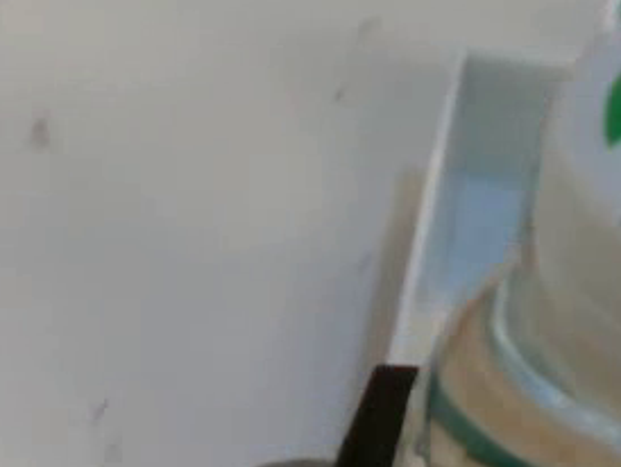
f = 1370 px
**Q: distance between the surface at 361,125 and the surface at 474,57, in cm?**
7.9 centimeters

**Give the depth of the surface at 474,57 relative to the camera. [cm]**
49.8 centimeters

**Camera distance of the surface at 205,368, in cm?**
50.4 centimeters

**How far from the surface at 35,295 is the surface at 200,304, in cm?**
6.5 centimeters

**What's the distance to the surface at 50,286 from the camera position, in cm?**
53.0 centimeters

